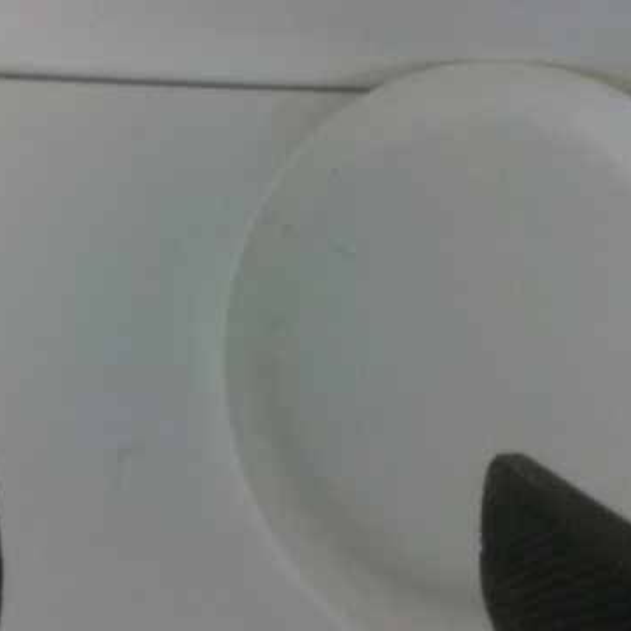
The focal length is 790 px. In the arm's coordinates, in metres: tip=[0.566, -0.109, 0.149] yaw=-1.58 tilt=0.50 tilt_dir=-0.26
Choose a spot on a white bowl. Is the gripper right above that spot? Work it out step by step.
White bowl: at (479, 300)
Spot straight below the gripper: (181, 452)
Offset right in the image ≈ 0.102 m
Offset up in the image ≈ 0.045 m
Image right, in the arm's axes = (cos(yaw), sin(yaw)) = (cos(-1.58), sin(-1.58)) = (-0.009, -1.000)
Image up, in the arm's axes = (-sin(yaw), cos(yaw)) = (1.000, -0.009)
Move = offset right × image right + offset up × image up = 0.102 × (-0.009, -1.000) + 0.045 × (1.000, -0.009) = (0.044, -0.102) m
New position = tip + move = (0.566, -0.109) + (0.044, -0.102) = (0.610, -0.211) m
Distance to move = √(0.044² + (-0.102)²) = 0.111 m
Lined up (within 0.02 m)? 0.111 ≥ 0.02, so no
